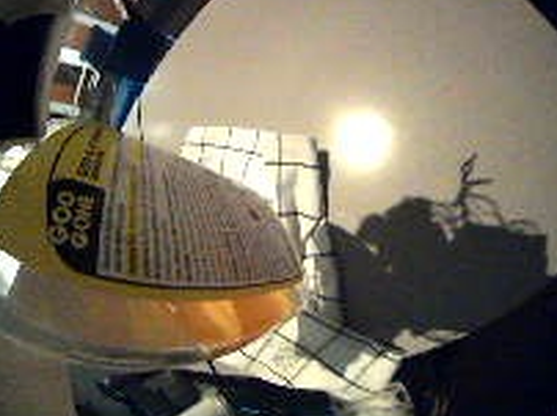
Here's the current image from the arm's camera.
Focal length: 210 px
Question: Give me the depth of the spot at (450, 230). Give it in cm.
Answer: 16.5 cm.

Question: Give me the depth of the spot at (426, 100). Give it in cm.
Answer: 17.1 cm.

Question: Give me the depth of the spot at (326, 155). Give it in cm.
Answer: 23.4 cm.

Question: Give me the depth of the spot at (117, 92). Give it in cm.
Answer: 156.4 cm.

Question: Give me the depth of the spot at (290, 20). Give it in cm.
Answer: 25.4 cm.

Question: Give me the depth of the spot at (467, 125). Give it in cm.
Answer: 14.9 cm.

